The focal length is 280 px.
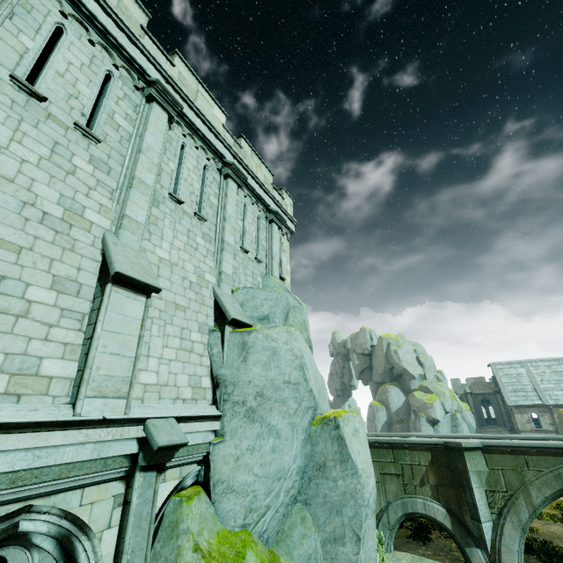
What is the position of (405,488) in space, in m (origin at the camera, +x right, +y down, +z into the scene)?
(6.23, 10.44, 14.19)

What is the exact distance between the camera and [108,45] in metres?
6.94

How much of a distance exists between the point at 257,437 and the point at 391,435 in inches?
597

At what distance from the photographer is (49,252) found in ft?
15.4

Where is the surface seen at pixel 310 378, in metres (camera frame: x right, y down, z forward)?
(0.82, 2.72, 7.88)

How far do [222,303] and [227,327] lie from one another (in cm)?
70

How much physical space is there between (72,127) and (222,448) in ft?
24.6

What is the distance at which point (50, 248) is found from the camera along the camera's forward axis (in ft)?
15.5

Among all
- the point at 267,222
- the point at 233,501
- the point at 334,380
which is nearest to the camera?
the point at 233,501

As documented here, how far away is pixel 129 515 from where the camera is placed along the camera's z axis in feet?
14.8

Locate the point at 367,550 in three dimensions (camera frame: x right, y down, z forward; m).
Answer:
(1.90, 5.94, 6.23)

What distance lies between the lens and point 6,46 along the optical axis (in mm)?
5004

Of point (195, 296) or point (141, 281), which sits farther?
point (195, 296)

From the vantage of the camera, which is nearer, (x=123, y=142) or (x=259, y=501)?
(x=259, y=501)

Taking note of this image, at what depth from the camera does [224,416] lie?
659cm

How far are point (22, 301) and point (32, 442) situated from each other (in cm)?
197

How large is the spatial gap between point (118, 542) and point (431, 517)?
14.8 meters

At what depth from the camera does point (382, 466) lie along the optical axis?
14984mm

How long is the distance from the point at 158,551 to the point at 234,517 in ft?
4.76

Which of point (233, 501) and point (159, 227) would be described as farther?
point (159, 227)

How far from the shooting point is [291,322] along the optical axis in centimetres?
1017

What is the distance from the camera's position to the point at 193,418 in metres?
5.88

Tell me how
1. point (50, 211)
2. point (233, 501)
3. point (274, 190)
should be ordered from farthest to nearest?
point (274, 190) > point (233, 501) > point (50, 211)
